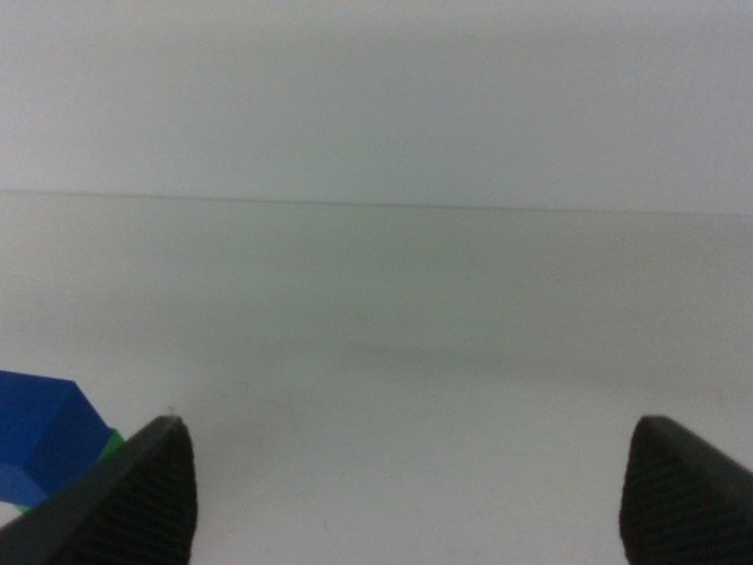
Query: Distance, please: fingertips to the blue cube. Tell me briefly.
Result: About 29.3 centimetres straight-line.
